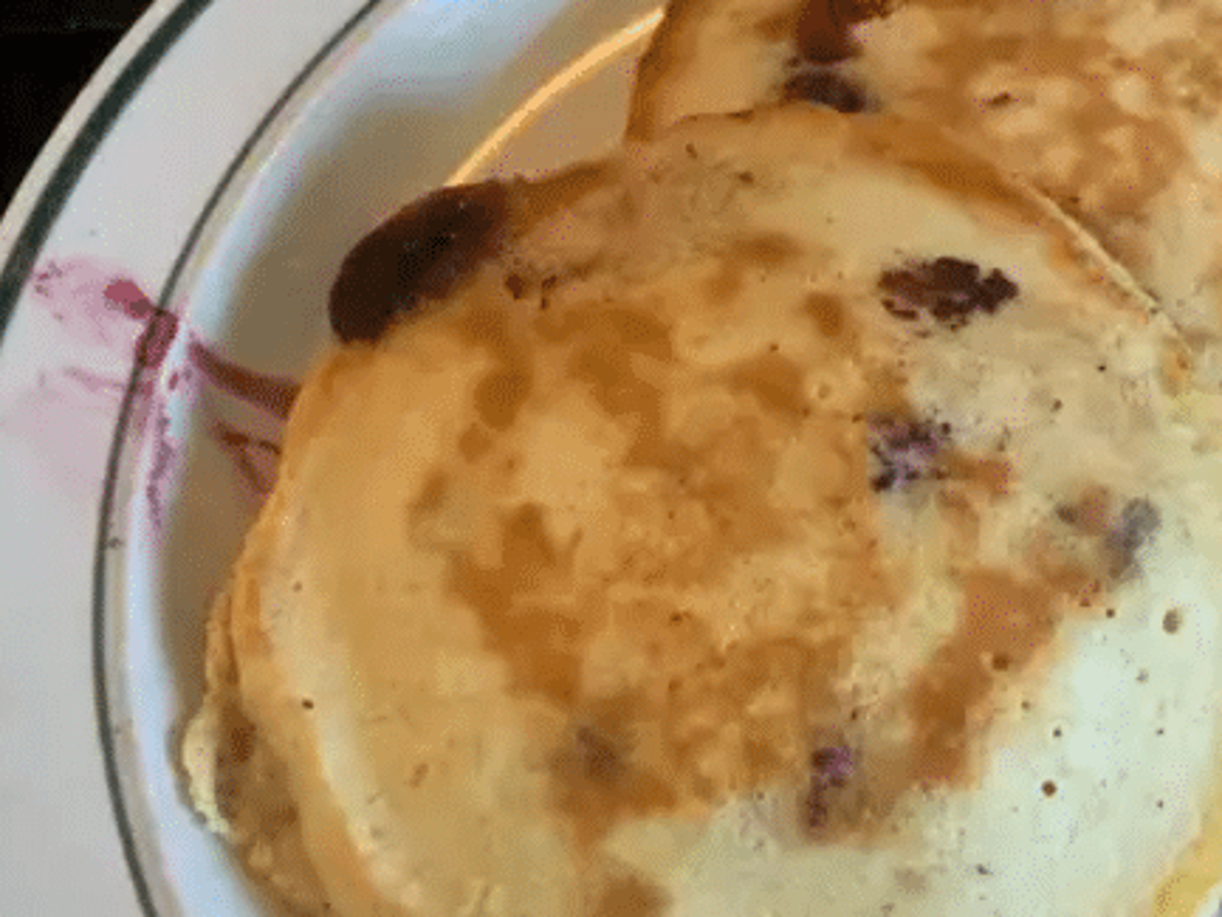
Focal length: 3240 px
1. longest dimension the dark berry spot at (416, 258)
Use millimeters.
Roughly 27 mm
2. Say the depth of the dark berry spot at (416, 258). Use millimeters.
Roughly 401 mm
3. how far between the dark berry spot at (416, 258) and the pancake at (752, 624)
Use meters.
Roughly 0.069 m
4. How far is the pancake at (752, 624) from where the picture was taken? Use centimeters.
Roughly 37.0 cm
